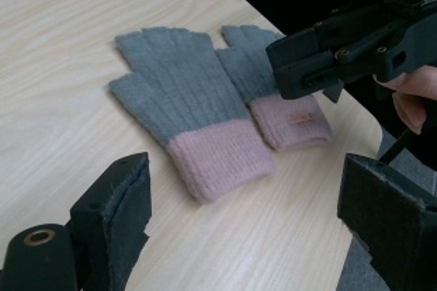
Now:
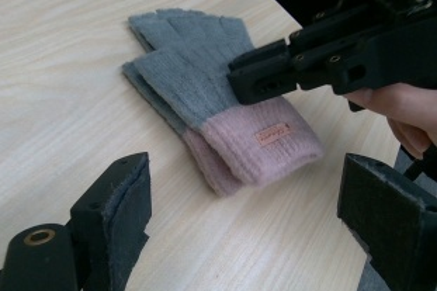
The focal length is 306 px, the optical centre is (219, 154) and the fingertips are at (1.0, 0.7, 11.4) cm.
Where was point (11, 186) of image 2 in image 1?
[6, 211]
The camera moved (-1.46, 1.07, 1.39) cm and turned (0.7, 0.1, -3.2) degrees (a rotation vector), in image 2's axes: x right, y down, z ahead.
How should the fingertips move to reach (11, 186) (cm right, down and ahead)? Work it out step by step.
In image 1: (6, 211)
Lens distortion: small
Corrected for the turn = (6, 211) rotated by (-0.7, -0.1, 3.2) degrees = (2, 203)
Disparity in y = 203 - 186 = 17 px
Pixels from centre = 203 - 154 = 49 px
Depth = (focal length * move down - pixels from centre * move ahead) / disparity = (306 * 1.07 - 49 * 1.39) / 17 = (327.42 - 68.11) / 17 = 259.31 / 17 = 15.3 cm
Right of the camera = (x - centre x) * depth / focal length = (11 - 219) * 15.3 / 306 = -10.4 cm
Down from the camera = (y - centre y) * depth / focal length = (186 - 154) * 15.3 / 306 = 1.6 cm
From the fingertips = (right, down, depth) - fingertips = (-10.4, 1.6, 15.3) - (1.0, 0.7, 11.4) = (-11.4, 0.9, 3.9) cm
Is that point where the fingertips would close? no
